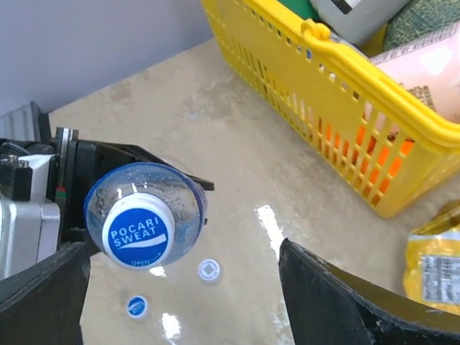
- To increase the gap between the blue-labelled bottle at (x=144, y=209) and the yellow packet at (x=439, y=278) by moving only the blue-labelled bottle at (x=144, y=209), do I sweep it left or right in the image?
- left
- Would swinging the camera left bring the blue-labelled bottle at (x=144, y=209) closer to the middle of the image?
- yes
